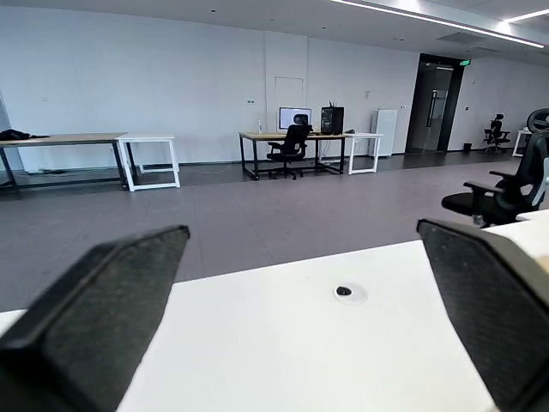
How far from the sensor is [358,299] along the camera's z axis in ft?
1.544

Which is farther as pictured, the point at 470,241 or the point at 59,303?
the point at 470,241

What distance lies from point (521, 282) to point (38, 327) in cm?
9.4

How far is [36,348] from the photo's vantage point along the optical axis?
0.140 feet

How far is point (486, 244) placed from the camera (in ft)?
0.216

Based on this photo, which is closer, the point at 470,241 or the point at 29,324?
the point at 29,324

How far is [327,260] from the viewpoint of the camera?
580 mm

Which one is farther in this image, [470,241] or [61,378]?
[470,241]

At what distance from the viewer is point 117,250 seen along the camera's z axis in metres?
0.063

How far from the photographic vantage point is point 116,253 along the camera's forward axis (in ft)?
0.202

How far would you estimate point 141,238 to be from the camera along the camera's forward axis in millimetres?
71

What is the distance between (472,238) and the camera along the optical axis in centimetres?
6.9

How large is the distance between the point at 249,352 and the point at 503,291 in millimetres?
361

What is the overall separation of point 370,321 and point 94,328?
43.4 cm

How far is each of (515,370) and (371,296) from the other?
1.479ft

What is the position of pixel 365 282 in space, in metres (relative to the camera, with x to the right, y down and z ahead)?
(0.160, 0.126, 0.514)

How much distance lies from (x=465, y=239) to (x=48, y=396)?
0.325ft

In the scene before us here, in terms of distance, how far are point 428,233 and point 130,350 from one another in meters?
0.097

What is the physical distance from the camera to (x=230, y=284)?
0.494 meters

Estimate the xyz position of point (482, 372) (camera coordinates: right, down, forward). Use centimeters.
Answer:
(5.1, 4.0, 6.7)

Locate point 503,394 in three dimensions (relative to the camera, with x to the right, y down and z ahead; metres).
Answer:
(0.051, 0.041, 0.059)
